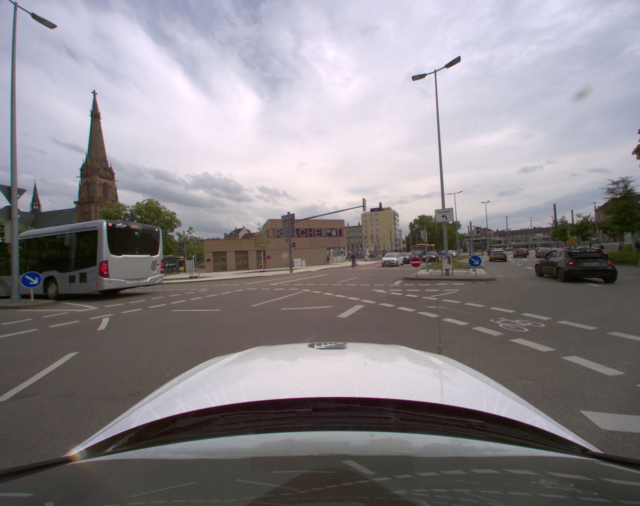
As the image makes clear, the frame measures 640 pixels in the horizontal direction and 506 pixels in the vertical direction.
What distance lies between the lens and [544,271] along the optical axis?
12257 millimetres

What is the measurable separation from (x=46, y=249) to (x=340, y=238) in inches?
1306

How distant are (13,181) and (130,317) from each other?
29.8ft

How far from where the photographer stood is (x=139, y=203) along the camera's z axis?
66.3 m

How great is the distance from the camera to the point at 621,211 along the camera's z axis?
19.4 metres

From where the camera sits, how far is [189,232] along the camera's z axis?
26751 millimetres

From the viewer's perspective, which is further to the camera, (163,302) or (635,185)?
(635,185)

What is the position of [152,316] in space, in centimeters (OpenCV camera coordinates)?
(-454, 169, 632)

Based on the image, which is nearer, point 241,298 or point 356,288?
point 241,298

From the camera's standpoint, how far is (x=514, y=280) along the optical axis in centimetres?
1164

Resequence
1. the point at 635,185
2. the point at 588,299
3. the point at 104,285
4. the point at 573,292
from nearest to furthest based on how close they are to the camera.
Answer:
the point at 588,299 → the point at 573,292 → the point at 104,285 → the point at 635,185

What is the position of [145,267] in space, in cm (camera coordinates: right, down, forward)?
(-787, 69, 1055)

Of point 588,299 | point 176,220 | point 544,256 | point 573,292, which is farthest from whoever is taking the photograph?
point 176,220

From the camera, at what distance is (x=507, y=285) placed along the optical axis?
385 inches

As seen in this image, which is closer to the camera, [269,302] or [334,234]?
[269,302]

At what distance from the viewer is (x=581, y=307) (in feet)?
19.7

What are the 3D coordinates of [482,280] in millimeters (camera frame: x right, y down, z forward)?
(7783, 1414, 11796)

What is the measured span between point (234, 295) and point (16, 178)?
9865 mm

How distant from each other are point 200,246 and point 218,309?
22847 millimetres

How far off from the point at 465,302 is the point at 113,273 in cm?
1261

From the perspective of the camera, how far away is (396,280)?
13599 millimetres

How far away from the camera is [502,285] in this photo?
986 cm

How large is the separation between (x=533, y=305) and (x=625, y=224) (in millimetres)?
22879
